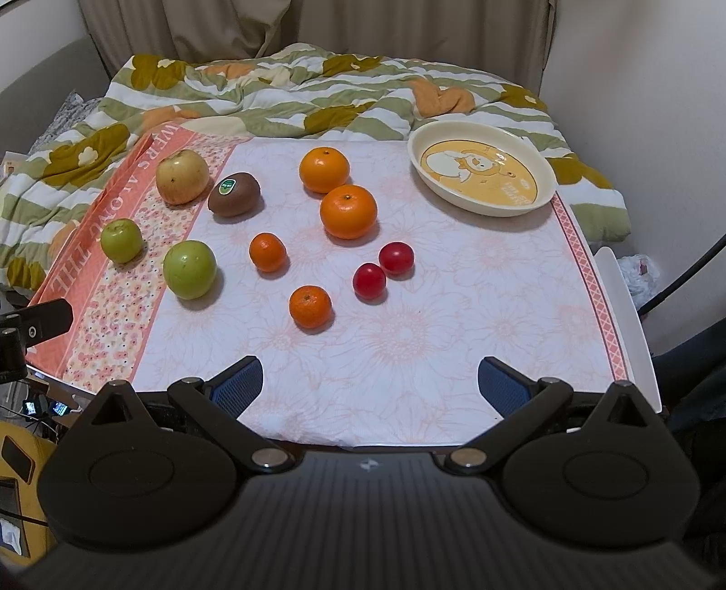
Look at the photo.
> Is the spot at [246, 337] at less than 70 cm from the camera? True or false?
True
> Of the spot at [456, 298] and the spot at [141, 448], which lies nearer to the camera?
spot at [141, 448]
> Is the spot at [416, 103] further away from the camera than the spot at [451, 24]? True or false?
False
> How much distance separates the camera from the spot at [493, 179] (centimeters)?
42.3
> Tell me the distance from the viewpoint to the spot at [482, 22]. Report lengths in centimeters.
113.5
> what's the real distance the spot at [141, 448] to the spot at [416, 103]
Report lengths in centimeters.
100.6
